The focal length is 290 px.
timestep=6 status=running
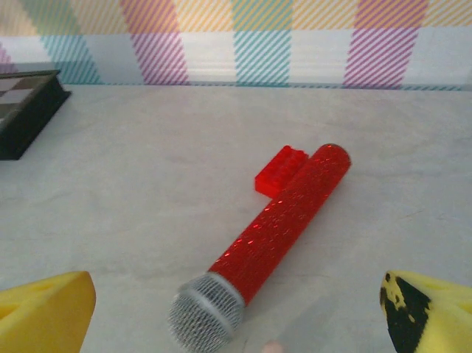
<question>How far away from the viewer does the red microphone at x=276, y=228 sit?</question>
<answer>238 millimetres.</answer>
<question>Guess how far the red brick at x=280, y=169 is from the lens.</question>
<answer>307 millimetres.</answer>
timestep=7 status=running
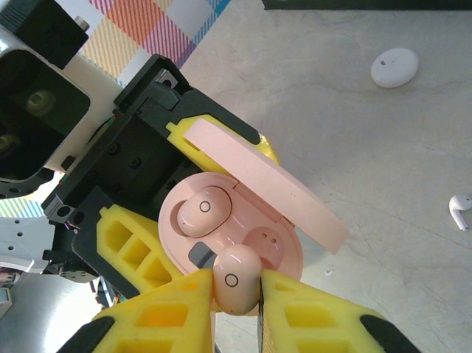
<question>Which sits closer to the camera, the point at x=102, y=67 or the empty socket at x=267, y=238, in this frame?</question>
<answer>The empty socket at x=267, y=238.</answer>
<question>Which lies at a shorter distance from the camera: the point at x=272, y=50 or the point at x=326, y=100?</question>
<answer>The point at x=326, y=100.</answer>
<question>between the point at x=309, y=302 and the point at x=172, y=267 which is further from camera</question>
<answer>The point at x=172, y=267.</answer>
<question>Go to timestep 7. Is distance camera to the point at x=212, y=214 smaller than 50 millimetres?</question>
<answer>Nope.</answer>
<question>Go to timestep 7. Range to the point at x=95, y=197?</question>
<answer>124 millimetres.</answer>
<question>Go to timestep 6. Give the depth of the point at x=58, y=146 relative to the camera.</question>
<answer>402 millimetres.</answer>
